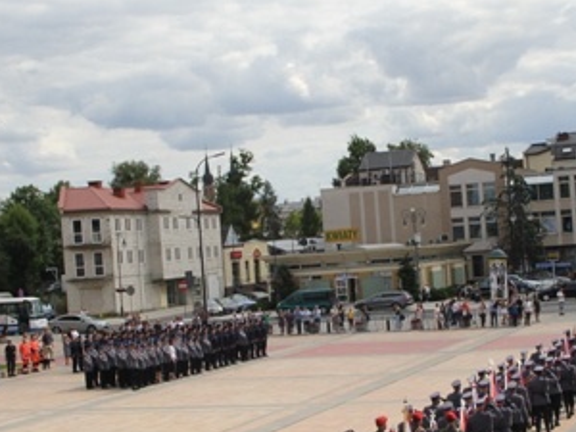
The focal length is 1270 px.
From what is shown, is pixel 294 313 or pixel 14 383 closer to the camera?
pixel 14 383

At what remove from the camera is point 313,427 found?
2725 cm

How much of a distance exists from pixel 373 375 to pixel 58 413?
9.54 m

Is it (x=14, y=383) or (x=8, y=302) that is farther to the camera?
(x=8, y=302)

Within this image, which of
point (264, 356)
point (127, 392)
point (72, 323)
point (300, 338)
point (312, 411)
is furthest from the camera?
point (72, 323)

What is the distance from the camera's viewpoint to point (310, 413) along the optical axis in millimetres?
29631

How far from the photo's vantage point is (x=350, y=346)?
4898 centimetres

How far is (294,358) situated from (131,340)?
792 cm

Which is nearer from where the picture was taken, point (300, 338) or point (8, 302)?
point (300, 338)

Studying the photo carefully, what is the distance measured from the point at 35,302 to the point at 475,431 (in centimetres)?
6386

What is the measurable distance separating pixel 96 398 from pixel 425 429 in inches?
786

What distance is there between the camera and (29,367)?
47618 millimetres

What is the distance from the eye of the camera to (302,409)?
1199 inches

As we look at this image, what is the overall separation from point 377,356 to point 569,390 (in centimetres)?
1842

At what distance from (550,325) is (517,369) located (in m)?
28.2

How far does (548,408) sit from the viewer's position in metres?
23.7

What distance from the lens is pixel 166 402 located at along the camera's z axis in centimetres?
3428

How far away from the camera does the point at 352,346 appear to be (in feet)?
160

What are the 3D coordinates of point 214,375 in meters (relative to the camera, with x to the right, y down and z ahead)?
(-2.39, 5.17, 41.09)

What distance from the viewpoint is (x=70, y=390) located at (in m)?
39.5

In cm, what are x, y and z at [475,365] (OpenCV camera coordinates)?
(561, 449, 3762)

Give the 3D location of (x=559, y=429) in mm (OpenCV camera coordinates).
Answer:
(5408, 4242, 24862)

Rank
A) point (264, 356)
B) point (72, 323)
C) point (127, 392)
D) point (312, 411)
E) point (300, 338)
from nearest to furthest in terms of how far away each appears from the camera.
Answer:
point (312, 411)
point (127, 392)
point (264, 356)
point (300, 338)
point (72, 323)
